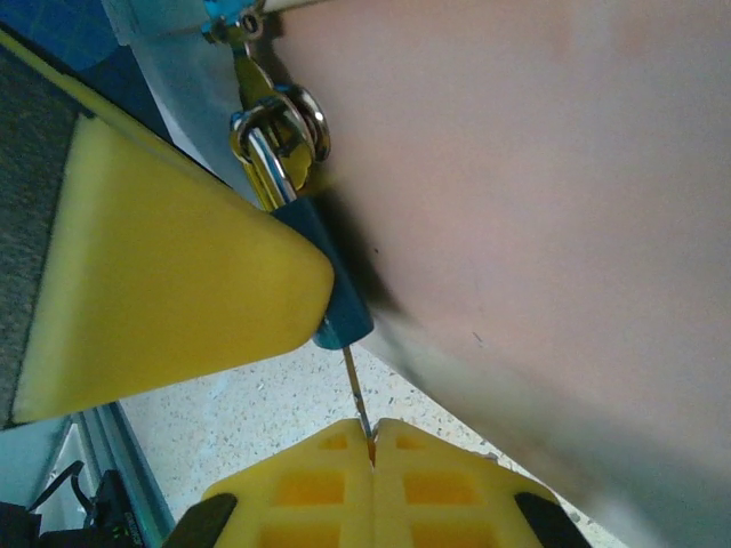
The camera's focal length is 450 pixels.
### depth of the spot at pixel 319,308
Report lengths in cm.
The camera is 7.3 cm from the spot at pixel 319,308.

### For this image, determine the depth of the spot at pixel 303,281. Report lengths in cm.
Around 6.9 cm.

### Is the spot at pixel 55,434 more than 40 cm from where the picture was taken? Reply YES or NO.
YES

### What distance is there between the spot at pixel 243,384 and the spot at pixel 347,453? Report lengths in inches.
About 11.7 in apart.

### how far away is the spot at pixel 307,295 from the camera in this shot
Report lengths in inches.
Roughly 2.8 in.

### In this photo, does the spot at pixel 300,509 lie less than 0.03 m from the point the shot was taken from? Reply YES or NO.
NO

